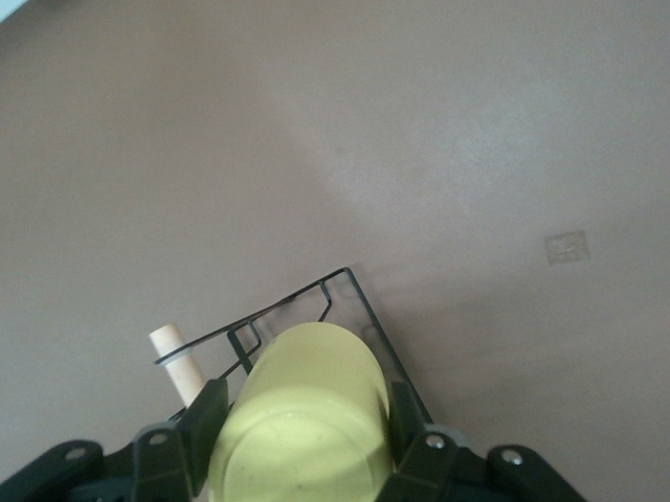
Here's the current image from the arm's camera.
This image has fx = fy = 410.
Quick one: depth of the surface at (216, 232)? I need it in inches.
15.3 inches
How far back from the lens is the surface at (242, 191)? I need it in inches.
15.0 inches
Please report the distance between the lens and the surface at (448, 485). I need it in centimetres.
10.0 centimetres
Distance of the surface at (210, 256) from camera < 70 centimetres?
yes
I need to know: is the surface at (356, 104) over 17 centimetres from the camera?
yes
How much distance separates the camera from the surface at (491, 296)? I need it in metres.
0.333 metres
